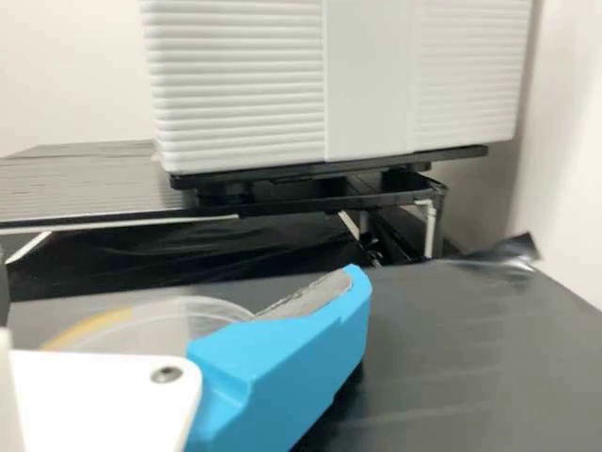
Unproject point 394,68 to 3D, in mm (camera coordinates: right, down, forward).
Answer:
(73, -123, 333)

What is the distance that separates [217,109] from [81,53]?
2.697 feet

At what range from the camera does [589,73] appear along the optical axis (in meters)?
0.325

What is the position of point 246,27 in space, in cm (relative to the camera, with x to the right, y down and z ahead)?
(-3.8, -13.8, 29.8)

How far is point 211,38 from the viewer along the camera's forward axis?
295 mm

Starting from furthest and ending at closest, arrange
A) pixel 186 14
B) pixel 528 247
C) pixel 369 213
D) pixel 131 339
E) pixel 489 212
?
pixel 369 213
pixel 489 212
pixel 186 14
pixel 528 247
pixel 131 339

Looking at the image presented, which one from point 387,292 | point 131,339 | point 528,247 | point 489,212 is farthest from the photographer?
point 489,212

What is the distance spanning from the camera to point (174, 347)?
0.560ft

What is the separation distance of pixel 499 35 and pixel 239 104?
0.725 feet

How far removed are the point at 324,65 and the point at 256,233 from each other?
1.699 feet

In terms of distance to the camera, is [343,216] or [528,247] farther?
[343,216]

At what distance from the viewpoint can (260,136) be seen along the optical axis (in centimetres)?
32.4

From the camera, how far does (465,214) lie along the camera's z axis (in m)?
0.510

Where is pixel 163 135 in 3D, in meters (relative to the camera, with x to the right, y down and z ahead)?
(-0.099, -0.065, 0.307)

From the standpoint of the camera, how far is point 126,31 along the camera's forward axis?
946mm

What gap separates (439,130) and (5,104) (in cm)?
100.2

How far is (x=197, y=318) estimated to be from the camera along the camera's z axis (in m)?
0.187

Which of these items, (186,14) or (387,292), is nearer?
(387,292)

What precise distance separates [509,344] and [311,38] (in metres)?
0.244

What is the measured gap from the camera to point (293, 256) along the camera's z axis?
0.698m

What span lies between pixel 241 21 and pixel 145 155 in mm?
501

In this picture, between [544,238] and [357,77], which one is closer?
[357,77]

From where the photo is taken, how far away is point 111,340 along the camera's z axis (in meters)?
0.179
